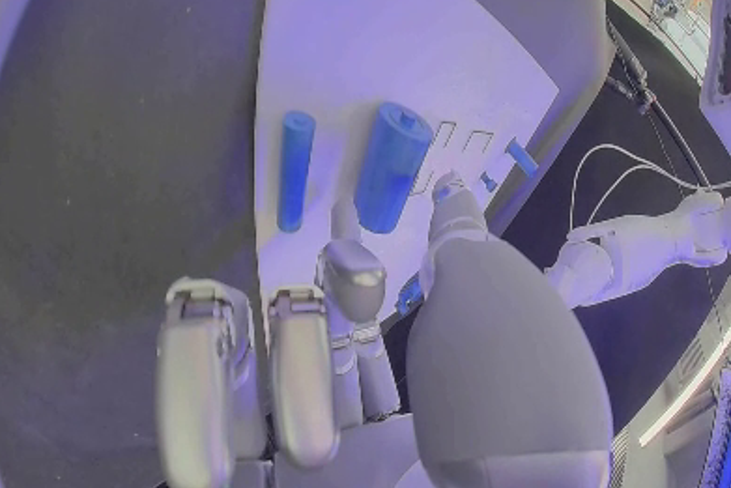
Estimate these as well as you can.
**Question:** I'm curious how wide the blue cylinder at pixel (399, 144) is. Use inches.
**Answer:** 1.2

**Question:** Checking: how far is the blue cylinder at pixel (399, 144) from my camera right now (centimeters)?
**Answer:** 12.1

